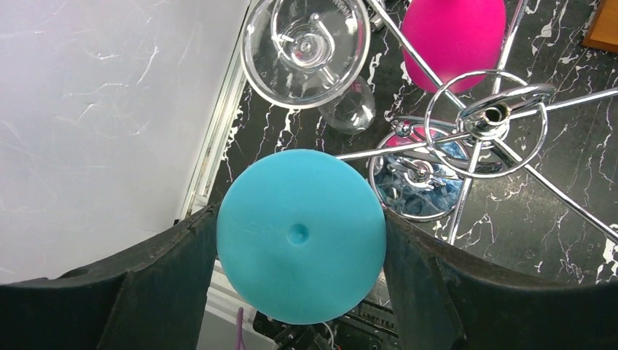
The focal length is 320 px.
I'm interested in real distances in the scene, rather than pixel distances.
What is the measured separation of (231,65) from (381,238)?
1.820 feet

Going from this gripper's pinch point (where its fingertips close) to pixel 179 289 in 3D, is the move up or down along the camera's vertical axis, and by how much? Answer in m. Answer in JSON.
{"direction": "down", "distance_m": 0.018}

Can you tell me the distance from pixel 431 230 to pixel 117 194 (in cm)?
46.0

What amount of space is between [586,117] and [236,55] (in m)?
0.560

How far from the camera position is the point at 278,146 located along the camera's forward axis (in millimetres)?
527

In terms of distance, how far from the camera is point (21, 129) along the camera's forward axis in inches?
12.31

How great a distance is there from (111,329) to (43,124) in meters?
0.365

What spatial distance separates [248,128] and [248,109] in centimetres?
3.4

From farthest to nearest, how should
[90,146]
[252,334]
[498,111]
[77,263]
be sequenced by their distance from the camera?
1. [252,334]
2. [77,263]
3. [90,146]
4. [498,111]

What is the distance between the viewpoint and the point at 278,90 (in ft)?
0.548

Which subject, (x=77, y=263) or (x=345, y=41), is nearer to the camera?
(x=345, y=41)

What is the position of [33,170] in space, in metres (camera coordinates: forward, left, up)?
(0.336, 0.291, 0.008)

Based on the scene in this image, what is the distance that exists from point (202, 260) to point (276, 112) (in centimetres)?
43.4

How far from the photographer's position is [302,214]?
13.5 centimetres

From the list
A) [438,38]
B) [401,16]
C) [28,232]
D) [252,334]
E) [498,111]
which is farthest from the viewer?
[252,334]

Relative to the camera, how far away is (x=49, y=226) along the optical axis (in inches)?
14.61

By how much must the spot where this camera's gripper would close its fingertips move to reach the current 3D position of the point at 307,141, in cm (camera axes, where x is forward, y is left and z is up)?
(36.6, -0.9, 7.7)

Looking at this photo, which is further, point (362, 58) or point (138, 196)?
point (138, 196)

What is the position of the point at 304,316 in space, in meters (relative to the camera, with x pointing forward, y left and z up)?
(0.134, -0.001, -0.059)

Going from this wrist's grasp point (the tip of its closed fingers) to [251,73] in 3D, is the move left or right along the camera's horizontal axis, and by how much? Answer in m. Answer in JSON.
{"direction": "left", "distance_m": 0.026}

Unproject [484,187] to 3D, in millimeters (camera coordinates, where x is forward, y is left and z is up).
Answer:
(445, -257, -13)

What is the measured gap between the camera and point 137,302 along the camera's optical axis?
75mm

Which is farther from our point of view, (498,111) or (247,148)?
(247,148)

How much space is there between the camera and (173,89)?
49.3cm

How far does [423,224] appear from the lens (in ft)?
1.517

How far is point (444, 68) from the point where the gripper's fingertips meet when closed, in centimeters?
18.2

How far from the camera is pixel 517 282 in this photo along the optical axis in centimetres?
6.5
